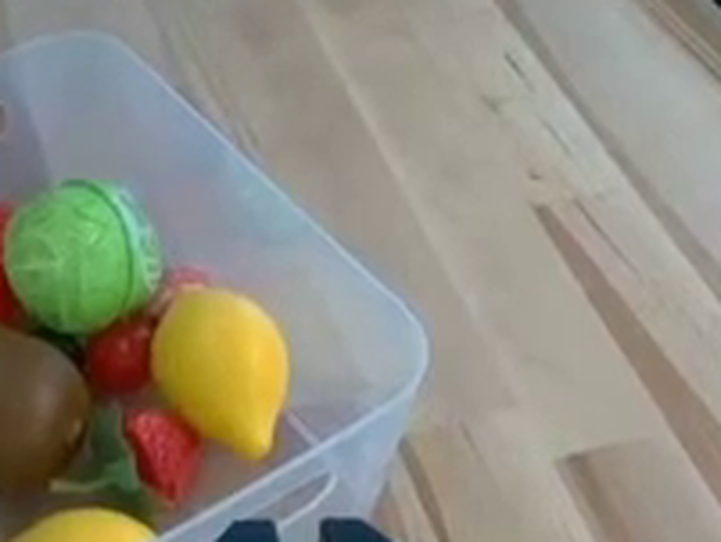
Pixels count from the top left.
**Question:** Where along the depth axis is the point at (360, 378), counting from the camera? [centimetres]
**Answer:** That's 35.3 cm.

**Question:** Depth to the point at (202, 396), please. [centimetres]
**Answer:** Looks like 32.7 cm.

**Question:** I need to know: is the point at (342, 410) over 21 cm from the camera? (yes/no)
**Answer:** Yes.

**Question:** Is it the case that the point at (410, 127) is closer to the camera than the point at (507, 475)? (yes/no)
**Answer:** No.

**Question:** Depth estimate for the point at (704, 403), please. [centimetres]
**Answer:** Roughly 41.6 cm.

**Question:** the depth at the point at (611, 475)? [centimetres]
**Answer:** Maybe 39.2 cm.

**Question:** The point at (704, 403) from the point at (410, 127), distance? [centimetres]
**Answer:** Around 17.1 cm, point to point.

